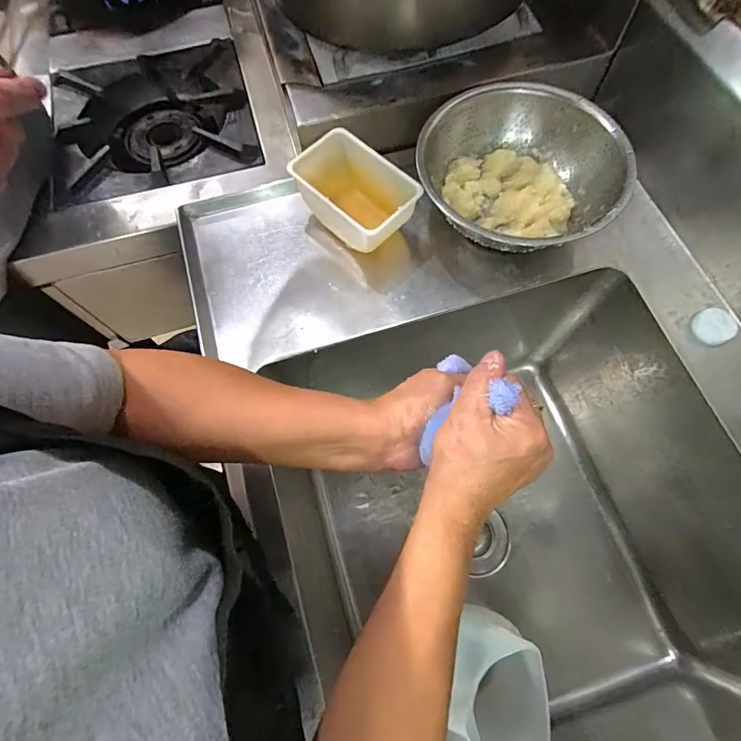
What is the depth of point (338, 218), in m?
0.466
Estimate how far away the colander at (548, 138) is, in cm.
50.4
